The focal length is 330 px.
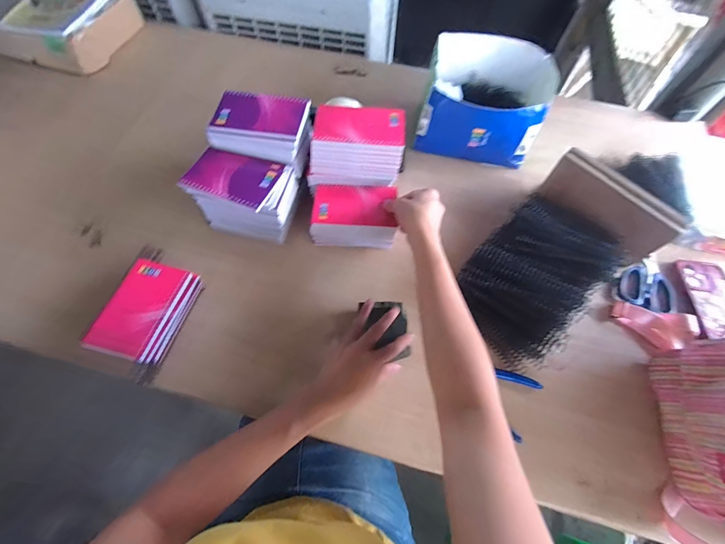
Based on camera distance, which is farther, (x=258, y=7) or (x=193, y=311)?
(x=258, y=7)

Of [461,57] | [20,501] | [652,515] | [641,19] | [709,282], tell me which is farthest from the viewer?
[641,19]

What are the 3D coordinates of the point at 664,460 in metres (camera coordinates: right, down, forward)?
(0.396, 0.247, 0.428)

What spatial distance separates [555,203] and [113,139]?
3.042ft

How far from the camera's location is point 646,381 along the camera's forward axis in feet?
1.548

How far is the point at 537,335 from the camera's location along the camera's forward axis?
1.501 ft

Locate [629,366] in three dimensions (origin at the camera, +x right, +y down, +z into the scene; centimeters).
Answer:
(39.5, 14.0, 48.2)

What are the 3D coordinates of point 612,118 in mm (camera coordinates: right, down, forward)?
(606, -371, 789)

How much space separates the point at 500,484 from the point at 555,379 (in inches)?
11.01

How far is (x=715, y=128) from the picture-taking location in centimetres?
78.7

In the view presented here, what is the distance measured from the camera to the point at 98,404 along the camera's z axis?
4.640ft

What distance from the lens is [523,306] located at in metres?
0.462

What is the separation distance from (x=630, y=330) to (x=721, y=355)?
13.1cm

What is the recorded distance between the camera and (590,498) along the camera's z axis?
1.337 ft

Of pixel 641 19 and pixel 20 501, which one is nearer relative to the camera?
pixel 20 501

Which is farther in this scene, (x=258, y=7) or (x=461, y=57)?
(x=258, y=7)

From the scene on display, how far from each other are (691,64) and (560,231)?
697 mm

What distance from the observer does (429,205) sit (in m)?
0.445

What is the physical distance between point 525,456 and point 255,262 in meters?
0.475

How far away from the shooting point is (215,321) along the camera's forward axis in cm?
50.0

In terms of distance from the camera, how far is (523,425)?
1.467 feet

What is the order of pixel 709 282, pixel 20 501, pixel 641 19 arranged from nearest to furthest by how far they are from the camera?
1. pixel 709 282
2. pixel 20 501
3. pixel 641 19

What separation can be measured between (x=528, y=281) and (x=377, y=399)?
0.894 feet
